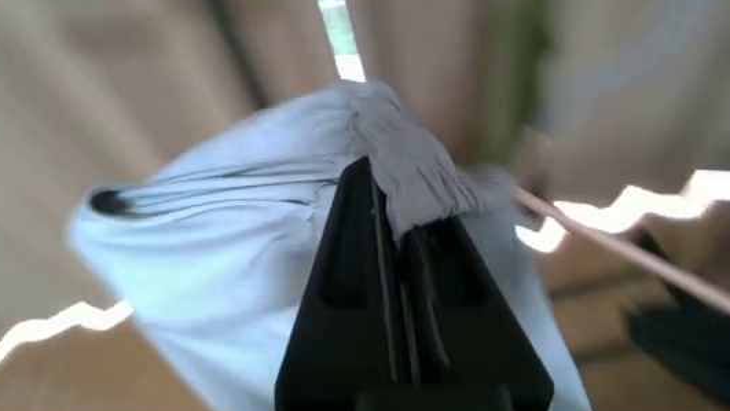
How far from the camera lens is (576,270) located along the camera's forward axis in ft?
3.822

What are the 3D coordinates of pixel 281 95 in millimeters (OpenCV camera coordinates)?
(-151, -200, 799)

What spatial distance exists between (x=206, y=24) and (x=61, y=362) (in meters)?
1.234

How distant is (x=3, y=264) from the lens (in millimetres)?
1054

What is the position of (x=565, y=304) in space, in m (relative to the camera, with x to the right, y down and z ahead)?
(0.497, 0.244, 1.121)

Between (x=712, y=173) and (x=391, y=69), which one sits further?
(x=712, y=173)

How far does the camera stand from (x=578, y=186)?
1.104 metres

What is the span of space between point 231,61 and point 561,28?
22.16 inches

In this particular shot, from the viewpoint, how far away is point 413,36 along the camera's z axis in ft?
2.413

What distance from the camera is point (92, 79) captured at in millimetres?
707

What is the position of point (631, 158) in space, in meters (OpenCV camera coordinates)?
(0.617, -0.109, 1.038)

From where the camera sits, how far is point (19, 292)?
1.169 meters

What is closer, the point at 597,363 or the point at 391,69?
the point at 391,69

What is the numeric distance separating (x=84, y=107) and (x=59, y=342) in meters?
1.003

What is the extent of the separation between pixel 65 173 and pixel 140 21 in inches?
15.30

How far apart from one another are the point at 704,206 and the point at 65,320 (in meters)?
1.828

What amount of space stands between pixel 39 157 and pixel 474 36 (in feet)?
2.701

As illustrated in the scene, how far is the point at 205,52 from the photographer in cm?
71.0

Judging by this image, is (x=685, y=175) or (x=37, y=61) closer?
(x=37, y=61)

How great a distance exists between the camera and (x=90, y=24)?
0.639 metres

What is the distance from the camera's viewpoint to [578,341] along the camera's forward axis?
106.8cm
